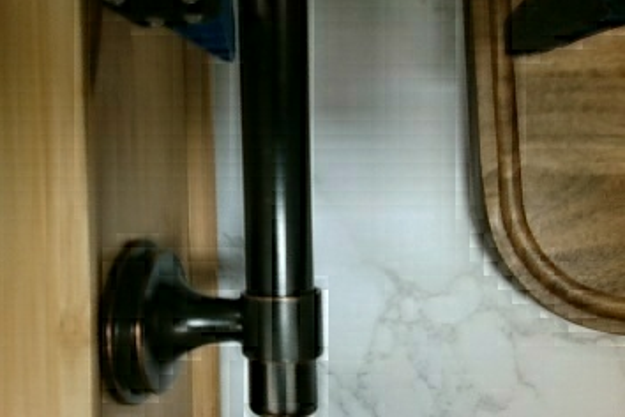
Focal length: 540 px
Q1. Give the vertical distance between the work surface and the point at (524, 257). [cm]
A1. 1.5 cm

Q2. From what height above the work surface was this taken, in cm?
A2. 24.9 cm

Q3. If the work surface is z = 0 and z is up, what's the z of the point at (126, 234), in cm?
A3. 9.4 cm

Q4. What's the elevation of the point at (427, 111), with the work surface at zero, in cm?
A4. 0.0 cm

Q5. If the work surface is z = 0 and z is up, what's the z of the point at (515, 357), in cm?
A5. 0.0 cm

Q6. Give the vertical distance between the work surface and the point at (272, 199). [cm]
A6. 9.1 cm

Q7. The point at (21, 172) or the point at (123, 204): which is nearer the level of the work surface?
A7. The point at (123, 204)

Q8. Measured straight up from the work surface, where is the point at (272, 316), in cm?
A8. 9.3 cm

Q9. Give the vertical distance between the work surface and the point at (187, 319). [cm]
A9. 9.4 cm

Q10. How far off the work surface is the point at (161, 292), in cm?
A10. 9.6 cm

